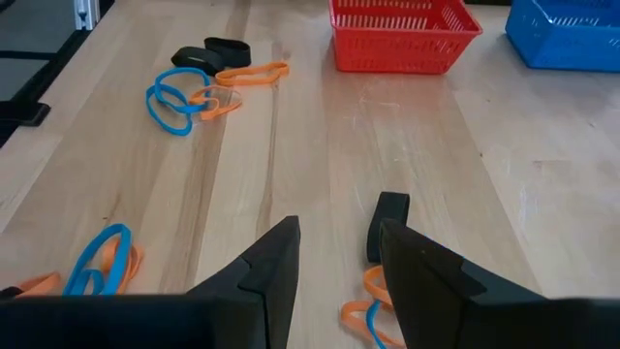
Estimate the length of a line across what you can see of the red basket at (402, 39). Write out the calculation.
Physical size ≈ 14.3 cm
Edges: (332, 37), (475, 37)
Size in the image = 475 - 332 = 143 px
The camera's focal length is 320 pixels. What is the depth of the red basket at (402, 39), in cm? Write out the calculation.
Distance from the camera = focal length · physical size / size in the image = 320 · 14.3 / 143 = 32.0 cm
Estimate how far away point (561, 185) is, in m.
0.271
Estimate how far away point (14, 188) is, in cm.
24.1
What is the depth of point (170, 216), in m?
0.234
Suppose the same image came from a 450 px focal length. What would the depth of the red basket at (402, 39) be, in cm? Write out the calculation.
Distance from the camera = focal length · physical size / size in the image = 450 · 14.3 / 143 = 45.0 cm
